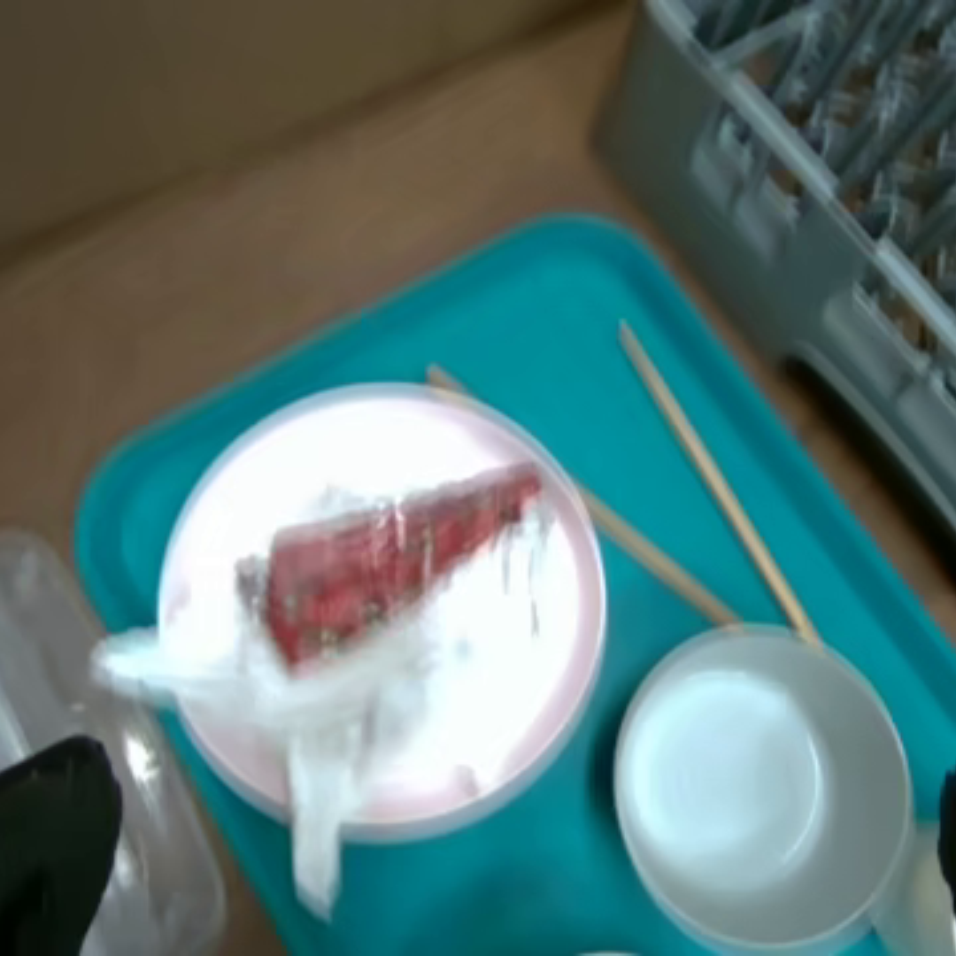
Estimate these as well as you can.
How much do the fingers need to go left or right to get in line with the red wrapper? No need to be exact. The side-to-side move that centers the gripper on the red wrapper is 7 cm left.
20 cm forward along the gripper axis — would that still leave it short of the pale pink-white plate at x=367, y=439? yes
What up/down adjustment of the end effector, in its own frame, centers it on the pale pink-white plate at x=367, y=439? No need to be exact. The TCP, moving up or down in the tool frame to center on the pale pink-white plate at x=367, y=439, needs to go 8 cm down.
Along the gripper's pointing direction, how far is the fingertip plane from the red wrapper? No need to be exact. Ignoring sideways offset, the red wrapper is ahead of the fingertips along the approach axis by 23 cm.
